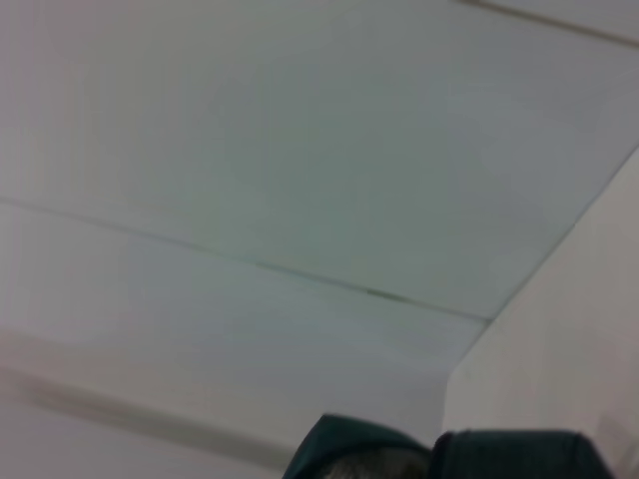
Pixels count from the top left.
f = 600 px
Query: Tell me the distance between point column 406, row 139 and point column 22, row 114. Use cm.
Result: 32.0 centimetres
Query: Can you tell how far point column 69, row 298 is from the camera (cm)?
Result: 83.2 centimetres
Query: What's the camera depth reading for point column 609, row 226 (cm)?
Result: 47.4 centimetres
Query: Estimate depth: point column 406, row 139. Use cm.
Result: 48.7 centimetres
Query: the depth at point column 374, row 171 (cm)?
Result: 52.8 centimetres
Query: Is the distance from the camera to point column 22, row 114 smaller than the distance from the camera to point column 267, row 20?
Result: no
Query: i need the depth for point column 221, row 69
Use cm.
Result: 44.9 centimetres
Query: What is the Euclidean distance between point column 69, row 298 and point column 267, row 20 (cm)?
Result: 57.2 centimetres
